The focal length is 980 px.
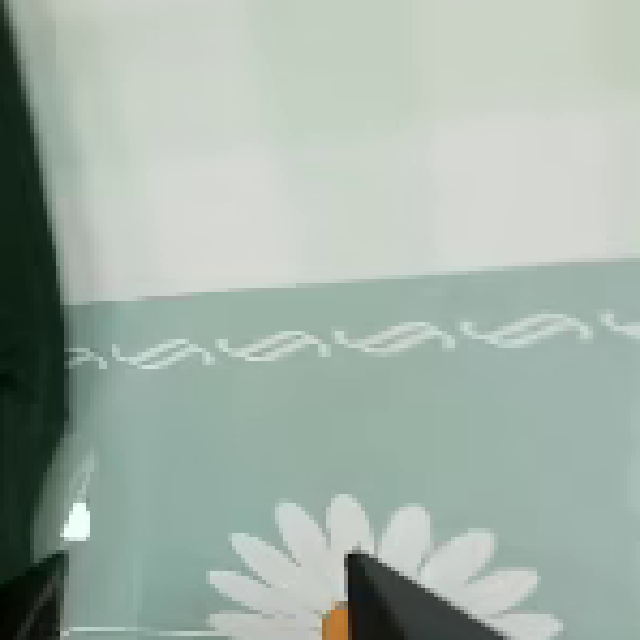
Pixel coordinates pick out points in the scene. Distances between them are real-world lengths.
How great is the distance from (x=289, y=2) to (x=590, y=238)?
97mm

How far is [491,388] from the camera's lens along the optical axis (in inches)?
11.41

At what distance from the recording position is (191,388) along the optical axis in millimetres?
310

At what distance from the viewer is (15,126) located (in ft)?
0.910

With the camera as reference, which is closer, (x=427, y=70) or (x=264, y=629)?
(x=427, y=70)

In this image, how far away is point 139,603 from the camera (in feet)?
1.169

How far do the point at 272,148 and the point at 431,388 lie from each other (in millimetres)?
84

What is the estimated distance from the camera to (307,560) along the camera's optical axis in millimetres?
332

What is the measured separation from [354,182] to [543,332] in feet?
0.217

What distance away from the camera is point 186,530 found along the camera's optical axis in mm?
336

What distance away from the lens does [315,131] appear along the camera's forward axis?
265mm

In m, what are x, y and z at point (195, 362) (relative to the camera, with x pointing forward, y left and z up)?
(0.305, 0.039, -0.013)

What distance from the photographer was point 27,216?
11.37 inches

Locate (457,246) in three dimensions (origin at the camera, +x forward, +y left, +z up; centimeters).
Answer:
(27.3, -3.6, 1.9)

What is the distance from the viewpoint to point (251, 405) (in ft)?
1.012

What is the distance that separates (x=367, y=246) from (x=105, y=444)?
0.116 metres

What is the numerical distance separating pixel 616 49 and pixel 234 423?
0.150m

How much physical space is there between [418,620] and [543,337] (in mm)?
136

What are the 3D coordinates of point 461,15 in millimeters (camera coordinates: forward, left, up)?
(246, -33, 72)

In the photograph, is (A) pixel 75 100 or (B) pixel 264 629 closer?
(A) pixel 75 100
